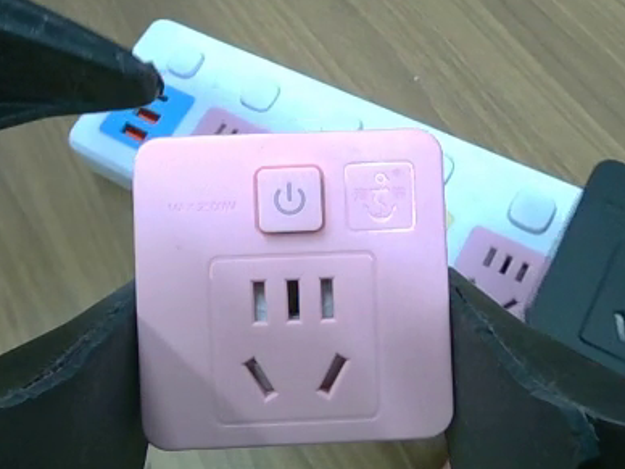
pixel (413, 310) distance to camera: 118 millimetres
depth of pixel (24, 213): 311 millimetres
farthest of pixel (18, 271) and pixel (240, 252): pixel (18, 271)
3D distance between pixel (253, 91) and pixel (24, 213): 130 millimetres
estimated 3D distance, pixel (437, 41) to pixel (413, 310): 225 millimetres
